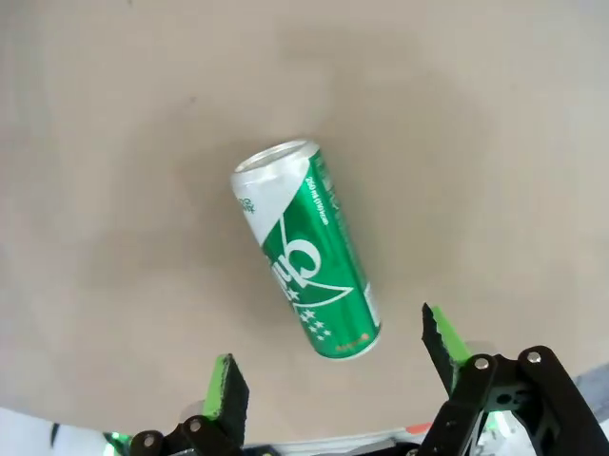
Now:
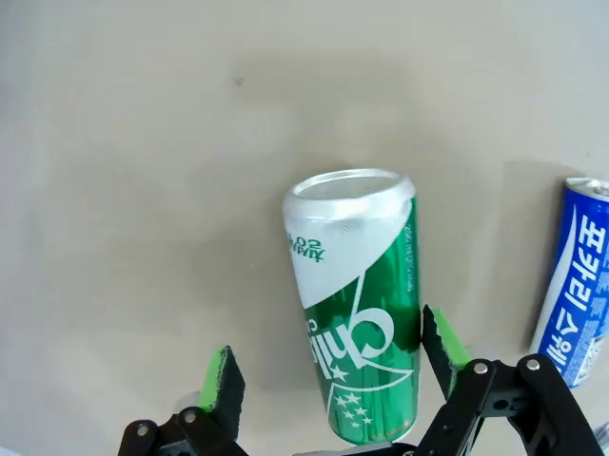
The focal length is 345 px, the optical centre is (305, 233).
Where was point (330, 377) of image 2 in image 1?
[290, 298]
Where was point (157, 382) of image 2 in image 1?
[183, 324]
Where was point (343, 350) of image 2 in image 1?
[288, 274]
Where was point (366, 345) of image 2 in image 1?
[302, 268]
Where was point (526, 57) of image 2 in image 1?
[438, 21]
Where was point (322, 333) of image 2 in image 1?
[273, 264]
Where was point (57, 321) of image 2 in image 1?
[104, 286]
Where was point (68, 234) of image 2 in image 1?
[105, 218]
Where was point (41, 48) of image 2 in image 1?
[63, 92]
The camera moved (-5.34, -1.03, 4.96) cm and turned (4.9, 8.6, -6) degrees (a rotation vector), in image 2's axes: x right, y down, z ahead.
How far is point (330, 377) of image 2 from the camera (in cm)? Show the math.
Match in image 1: (290, 298)
Lens distortion: too large to triangulate
Estimated depth ≈ 13.9 cm
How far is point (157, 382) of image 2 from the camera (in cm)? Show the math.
Match in image 1: (183, 324)
Lens distortion: too large to triangulate
Estimated depth ≈ 19.0 cm
